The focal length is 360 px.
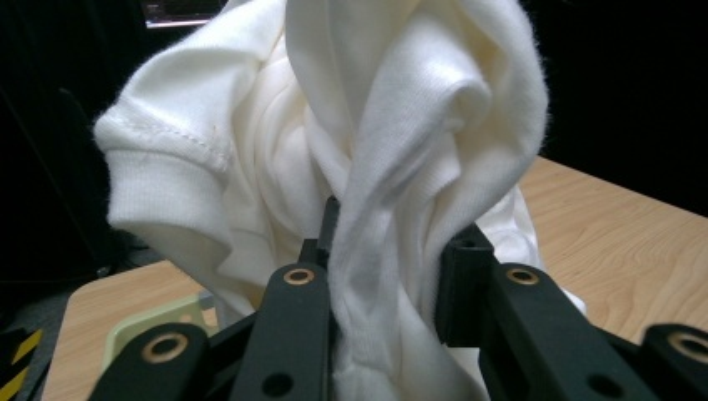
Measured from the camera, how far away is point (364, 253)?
2.87 inches

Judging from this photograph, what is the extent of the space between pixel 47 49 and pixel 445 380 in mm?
1481

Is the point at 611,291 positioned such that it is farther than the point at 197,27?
No

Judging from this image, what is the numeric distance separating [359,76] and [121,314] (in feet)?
1.40

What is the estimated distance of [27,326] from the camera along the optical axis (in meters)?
1.03

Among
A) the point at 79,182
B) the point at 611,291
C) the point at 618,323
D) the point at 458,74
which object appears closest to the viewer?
the point at 458,74

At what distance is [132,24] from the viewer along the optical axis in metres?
1.43

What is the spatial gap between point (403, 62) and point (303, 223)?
2.67 inches

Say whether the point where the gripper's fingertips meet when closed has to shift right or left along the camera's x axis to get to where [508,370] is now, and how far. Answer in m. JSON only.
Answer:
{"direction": "right", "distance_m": 0.020}

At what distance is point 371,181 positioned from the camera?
7.1cm

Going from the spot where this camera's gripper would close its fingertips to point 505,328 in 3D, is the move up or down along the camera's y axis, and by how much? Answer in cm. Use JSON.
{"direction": "down", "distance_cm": 1.7}

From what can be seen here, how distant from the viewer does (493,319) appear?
75mm

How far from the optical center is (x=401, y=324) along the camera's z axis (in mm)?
77

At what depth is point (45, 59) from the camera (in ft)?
3.54

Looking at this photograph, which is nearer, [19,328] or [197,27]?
[19,328]

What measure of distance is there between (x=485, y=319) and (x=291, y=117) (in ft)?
0.29

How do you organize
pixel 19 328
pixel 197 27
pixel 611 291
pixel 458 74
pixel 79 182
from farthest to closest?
pixel 197 27, pixel 79 182, pixel 19 328, pixel 611 291, pixel 458 74

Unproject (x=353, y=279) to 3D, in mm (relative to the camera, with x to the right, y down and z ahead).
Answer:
(0, 16, 74)

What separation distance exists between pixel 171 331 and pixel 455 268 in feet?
0.18

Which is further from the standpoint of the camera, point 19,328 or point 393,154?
point 19,328

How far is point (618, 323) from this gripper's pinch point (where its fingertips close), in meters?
0.37

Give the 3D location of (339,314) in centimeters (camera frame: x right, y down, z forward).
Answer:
(-0.3, 2.3, 7.3)

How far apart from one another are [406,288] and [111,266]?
157.9cm

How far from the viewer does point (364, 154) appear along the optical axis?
72 mm

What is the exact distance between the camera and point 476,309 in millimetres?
79

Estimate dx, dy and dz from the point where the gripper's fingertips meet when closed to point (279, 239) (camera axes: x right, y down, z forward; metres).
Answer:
(-0.038, 0.008, 0.024)

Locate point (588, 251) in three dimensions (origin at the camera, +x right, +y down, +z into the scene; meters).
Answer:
(0.303, 0.066, 0.460)
